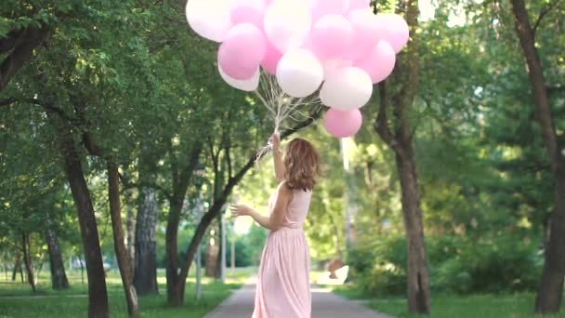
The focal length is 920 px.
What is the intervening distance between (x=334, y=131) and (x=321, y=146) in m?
34.6

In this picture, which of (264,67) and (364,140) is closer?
(264,67)

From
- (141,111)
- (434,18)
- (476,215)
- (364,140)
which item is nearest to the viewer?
(141,111)

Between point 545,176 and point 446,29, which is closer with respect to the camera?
point 446,29

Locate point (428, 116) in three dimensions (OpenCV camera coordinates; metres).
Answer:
(3.57, -1.03, 22.42)

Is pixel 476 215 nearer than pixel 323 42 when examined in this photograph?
No

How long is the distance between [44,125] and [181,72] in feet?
9.28

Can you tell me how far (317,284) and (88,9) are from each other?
4102cm

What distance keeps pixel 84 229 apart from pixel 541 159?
51.3 feet

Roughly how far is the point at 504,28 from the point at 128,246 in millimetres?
22867

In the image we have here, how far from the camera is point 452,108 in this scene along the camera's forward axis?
2650cm

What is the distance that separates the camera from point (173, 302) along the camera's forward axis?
2428 cm

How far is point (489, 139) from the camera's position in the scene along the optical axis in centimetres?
3058

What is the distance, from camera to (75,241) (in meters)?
34.3

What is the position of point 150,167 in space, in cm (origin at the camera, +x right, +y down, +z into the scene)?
(-312, 21, 2164)

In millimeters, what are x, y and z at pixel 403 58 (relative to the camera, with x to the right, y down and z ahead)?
(2609, -2169, 19781)

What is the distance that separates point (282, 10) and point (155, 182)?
1555 cm

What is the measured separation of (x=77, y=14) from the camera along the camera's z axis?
35.9 ft

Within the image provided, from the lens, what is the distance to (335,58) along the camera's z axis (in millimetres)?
7863

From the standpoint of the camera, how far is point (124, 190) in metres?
22.7

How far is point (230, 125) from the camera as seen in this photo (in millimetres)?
22703

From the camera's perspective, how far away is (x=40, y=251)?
44000 mm

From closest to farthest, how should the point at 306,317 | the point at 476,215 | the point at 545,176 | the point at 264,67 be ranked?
the point at 306,317 < the point at 264,67 < the point at 545,176 < the point at 476,215
